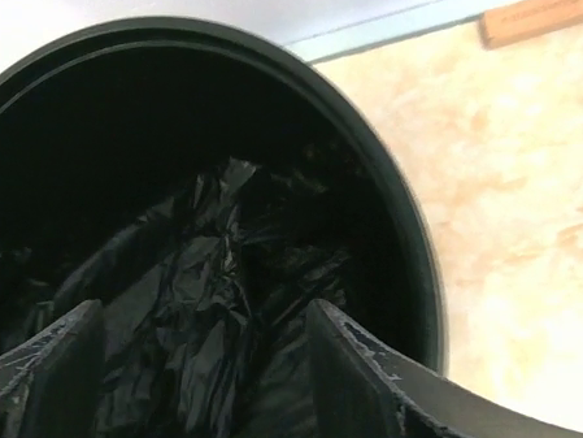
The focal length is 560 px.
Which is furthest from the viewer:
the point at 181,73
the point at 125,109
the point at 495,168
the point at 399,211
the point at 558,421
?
the point at 495,168

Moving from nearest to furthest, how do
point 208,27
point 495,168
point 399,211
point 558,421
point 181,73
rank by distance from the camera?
point 399,211 < point 208,27 < point 181,73 < point 558,421 < point 495,168

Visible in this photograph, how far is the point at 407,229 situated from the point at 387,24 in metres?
0.342

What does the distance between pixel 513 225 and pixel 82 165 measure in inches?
11.96

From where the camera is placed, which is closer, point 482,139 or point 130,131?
point 130,131

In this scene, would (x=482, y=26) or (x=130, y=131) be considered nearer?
(x=130, y=131)

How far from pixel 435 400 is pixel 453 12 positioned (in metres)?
0.436

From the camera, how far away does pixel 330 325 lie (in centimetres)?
12.1

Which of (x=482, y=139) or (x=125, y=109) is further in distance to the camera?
(x=482, y=139)

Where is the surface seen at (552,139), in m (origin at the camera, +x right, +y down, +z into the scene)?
(0.185, -0.056, 0.428)

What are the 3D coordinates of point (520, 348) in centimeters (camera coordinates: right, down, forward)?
(15.7, 9.0, 40.9)

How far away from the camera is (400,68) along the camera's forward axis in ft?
1.531

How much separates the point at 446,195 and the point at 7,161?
0.312 meters

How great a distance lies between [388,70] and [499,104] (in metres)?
0.088

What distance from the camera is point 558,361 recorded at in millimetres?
401

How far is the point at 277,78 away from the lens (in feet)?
0.692

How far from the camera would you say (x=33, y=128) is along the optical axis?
9.93 inches

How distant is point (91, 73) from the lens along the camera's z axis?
0.777ft

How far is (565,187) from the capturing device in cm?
42.0

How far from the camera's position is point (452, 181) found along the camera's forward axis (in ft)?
1.446

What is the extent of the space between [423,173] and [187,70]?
26.1cm

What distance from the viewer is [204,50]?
21.7cm

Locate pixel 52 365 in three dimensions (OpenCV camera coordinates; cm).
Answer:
(-4.1, 2.6, 9.3)
